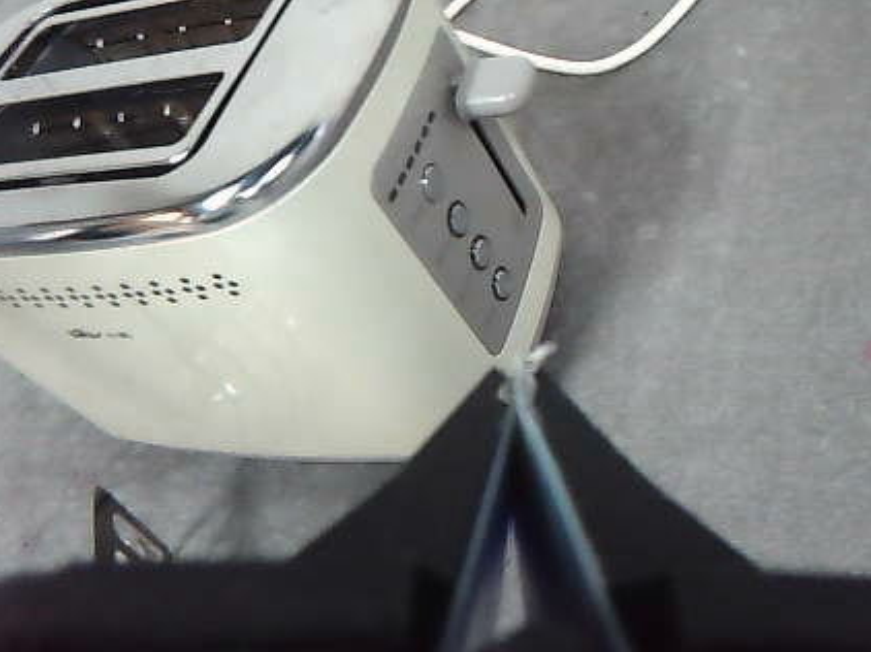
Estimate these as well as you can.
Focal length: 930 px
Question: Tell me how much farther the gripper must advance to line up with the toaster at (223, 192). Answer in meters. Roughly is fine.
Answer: ~0.15 m

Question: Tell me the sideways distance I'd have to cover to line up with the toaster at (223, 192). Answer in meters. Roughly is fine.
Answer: Left 0.09 m

